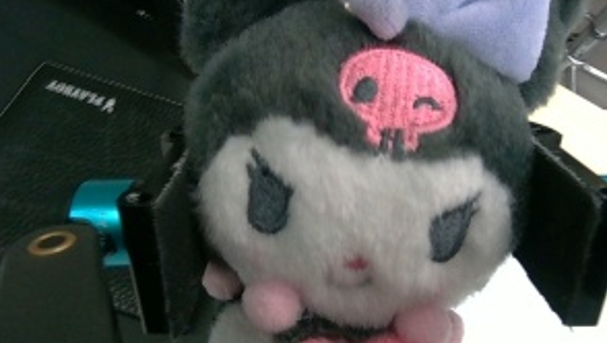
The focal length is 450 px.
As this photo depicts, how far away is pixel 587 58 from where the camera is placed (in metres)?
1.186

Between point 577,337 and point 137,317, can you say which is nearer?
point 137,317

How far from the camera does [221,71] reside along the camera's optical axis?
8.6 cm

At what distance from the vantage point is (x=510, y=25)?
83mm

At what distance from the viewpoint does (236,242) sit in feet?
0.280

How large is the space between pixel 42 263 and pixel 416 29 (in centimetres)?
7.4

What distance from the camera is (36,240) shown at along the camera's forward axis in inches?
2.72

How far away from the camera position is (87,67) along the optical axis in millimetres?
231

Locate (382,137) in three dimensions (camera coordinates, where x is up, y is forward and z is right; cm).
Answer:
(0.6, 7.8, 1.4)

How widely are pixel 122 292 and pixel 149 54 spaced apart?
125 millimetres

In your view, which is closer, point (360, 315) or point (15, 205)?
point (360, 315)

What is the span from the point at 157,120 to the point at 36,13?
10.2 cm

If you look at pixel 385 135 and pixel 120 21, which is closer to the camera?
pixel 385 135

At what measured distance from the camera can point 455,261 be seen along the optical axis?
3.19 inches

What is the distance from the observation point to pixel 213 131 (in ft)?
0.283

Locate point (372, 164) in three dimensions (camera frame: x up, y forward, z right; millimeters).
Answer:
(1, 78, 12)

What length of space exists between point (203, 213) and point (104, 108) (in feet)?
0.470
